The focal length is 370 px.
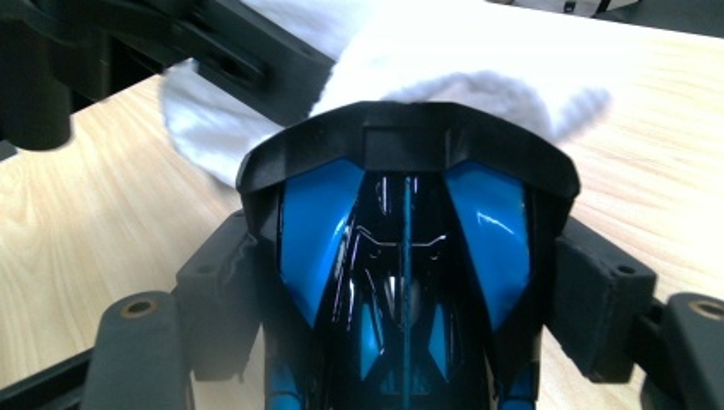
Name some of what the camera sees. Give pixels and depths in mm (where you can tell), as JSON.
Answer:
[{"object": "wipe", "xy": [478, 58]}, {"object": "toy car", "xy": [402, 257], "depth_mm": 73}]

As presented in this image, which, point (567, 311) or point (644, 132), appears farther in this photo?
point (644, 132)

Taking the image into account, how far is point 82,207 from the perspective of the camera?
1.016ft

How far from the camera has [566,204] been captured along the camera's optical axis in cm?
7.5

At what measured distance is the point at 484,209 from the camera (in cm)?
7.2

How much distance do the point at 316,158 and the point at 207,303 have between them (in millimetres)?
33

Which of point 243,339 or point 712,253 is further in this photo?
point 712,253

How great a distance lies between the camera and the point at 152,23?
93 mm

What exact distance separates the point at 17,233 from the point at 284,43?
339 mm

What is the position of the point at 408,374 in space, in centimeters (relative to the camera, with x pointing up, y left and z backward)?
(-3.4, -0.9, -7.3)

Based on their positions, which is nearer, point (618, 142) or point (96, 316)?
point (96, 316)

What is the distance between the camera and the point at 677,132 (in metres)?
0.25

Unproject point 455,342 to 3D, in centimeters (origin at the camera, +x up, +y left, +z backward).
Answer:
(-2.8, -1.9, -7.4)

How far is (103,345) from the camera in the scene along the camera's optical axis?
0.05 metres

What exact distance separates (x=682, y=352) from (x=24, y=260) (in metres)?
0.38

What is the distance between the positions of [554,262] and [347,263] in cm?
4.3

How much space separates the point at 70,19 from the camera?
83mm

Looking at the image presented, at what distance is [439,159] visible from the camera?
0.07m
